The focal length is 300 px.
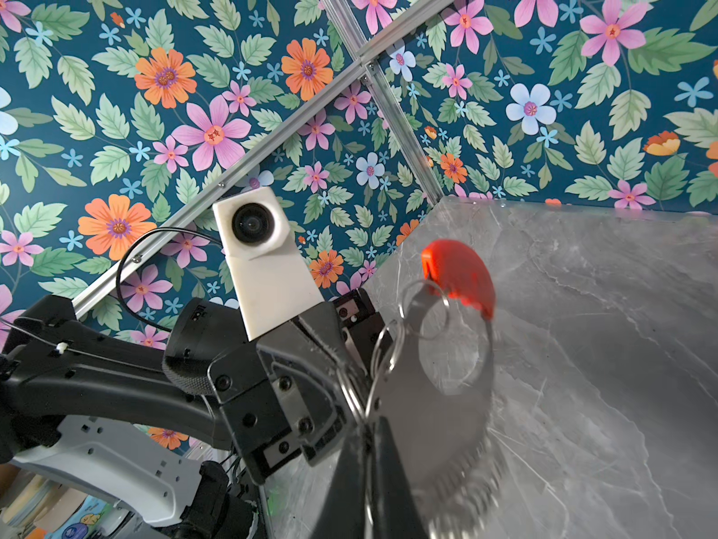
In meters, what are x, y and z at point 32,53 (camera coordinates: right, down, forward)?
(-0.536, -0.332, 0.501)

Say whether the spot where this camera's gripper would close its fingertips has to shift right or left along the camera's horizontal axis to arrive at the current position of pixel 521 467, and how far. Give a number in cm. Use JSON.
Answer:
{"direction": "right", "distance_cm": 18.2}

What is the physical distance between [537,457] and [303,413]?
32.2 cm

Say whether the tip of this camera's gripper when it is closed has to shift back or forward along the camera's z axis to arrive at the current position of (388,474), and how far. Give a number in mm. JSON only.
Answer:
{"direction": "back", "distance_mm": 25}

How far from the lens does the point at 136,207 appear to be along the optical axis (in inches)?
23.86

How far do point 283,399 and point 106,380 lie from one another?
192 millimetres

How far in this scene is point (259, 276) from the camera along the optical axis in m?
0.172

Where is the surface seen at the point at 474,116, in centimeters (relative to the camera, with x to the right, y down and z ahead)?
(23.7, -29.4, 60.4)

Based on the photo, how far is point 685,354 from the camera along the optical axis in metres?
0.317

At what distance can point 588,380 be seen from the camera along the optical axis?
1.174 feet

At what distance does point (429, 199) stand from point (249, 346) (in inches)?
32.01

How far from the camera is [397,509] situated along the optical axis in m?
0.062

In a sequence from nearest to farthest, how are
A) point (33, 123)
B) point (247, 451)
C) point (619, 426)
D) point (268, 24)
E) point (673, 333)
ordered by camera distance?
point (247, 451)
point (619, 426)
point (673, 333)
point (33, 123)
point (268, 24)

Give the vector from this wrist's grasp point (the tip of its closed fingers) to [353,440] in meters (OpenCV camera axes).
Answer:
(-0.003, -0.005, -0.014)

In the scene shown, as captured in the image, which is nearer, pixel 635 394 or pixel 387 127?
pixel 635 394

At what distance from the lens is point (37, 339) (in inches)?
10.31

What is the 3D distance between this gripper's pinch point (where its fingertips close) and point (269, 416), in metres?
0.089

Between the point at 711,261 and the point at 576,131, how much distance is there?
0.247m

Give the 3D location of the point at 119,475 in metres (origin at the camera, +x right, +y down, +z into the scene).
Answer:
(-0.266, 0.214, 0.350)

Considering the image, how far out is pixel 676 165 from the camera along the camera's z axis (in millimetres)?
402

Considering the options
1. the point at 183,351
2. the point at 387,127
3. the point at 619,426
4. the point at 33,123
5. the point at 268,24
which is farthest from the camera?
the point at 387,127

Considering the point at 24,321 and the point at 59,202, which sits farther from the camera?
the point at 59,202

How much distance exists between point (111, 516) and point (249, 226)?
2.867 feet

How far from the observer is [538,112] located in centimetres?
50.1

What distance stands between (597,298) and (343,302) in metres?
0.398

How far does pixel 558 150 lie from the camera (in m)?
0.519

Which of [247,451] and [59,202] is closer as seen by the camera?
[247,451]
